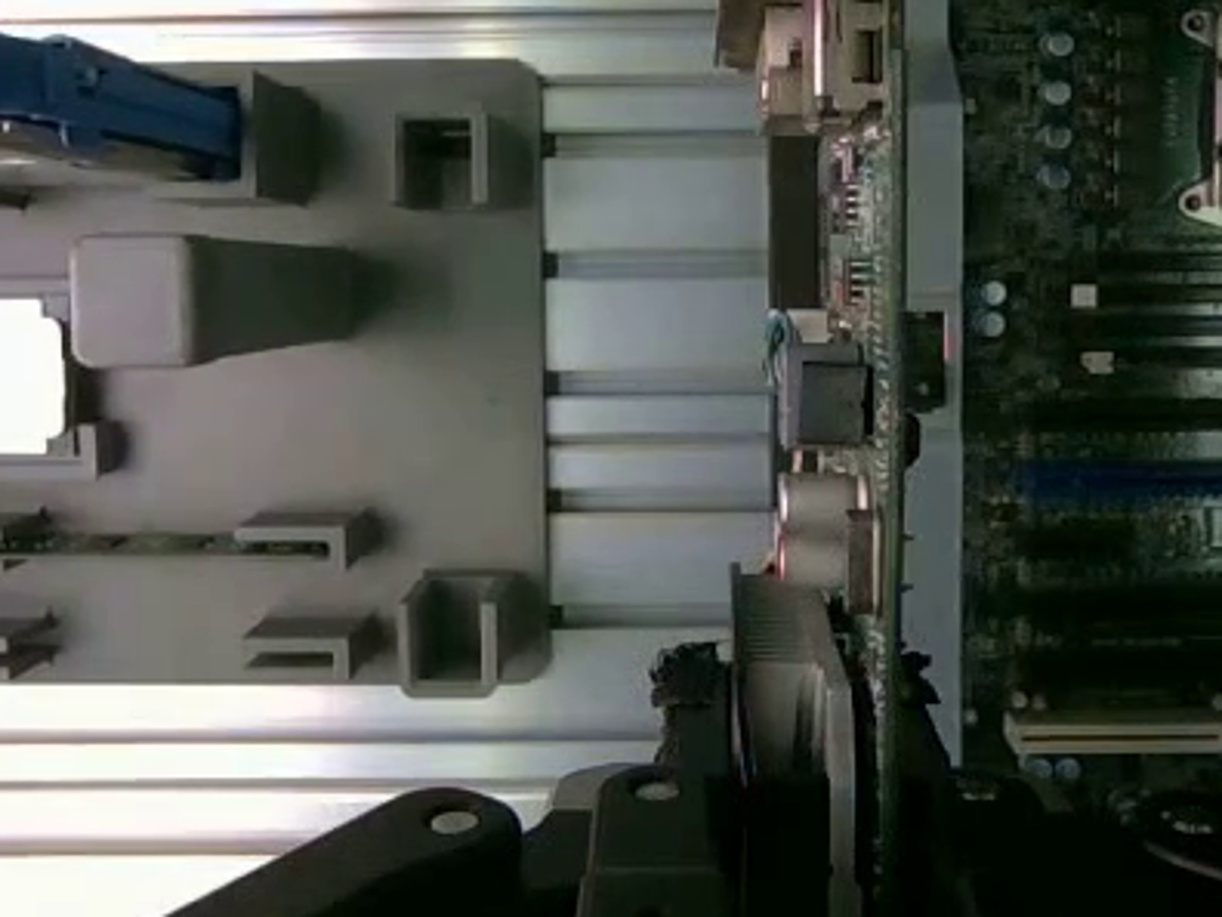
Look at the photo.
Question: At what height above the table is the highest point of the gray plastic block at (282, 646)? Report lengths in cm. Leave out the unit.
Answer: 3.0

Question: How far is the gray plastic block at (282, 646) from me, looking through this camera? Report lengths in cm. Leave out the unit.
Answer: 38.7

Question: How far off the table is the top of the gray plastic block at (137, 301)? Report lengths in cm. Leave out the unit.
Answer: 14.6

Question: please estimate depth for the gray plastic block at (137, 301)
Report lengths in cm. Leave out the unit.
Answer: 26.2

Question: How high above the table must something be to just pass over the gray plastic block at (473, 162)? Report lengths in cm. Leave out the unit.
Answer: 4.4

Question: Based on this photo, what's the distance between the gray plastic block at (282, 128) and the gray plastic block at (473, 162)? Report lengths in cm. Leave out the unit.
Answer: 6.6

